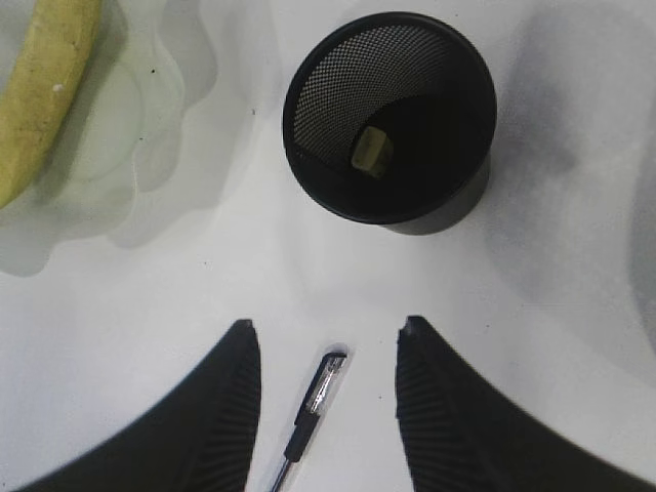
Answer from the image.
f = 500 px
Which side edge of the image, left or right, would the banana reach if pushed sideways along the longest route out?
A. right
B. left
A
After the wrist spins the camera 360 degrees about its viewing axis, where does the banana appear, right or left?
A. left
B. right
A
